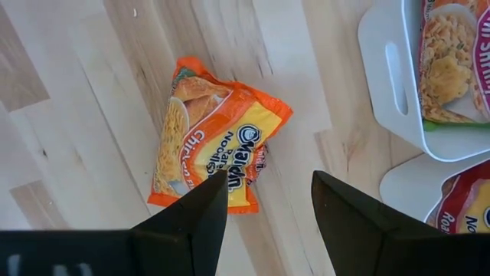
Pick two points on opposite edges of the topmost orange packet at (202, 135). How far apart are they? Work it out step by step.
Actual span ≈ 9.7 cm
Edge pixels: (163, 128), (266, 149)
Apparent span = √((266 - 163)² + (149 - 128)²) = 105 px
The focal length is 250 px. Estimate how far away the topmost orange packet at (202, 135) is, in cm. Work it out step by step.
Distance from the camera = focal length · actual span / apparent span = 250 · 9.7 / 105 = 23.1 cm
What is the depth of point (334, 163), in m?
0.27
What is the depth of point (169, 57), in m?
0.24
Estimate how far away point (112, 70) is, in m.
0.24
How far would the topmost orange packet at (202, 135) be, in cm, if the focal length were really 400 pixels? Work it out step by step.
Distance from the camera = focal length · actual span / apparent span = 400 · 9.7 / 105 = 37.0 cm
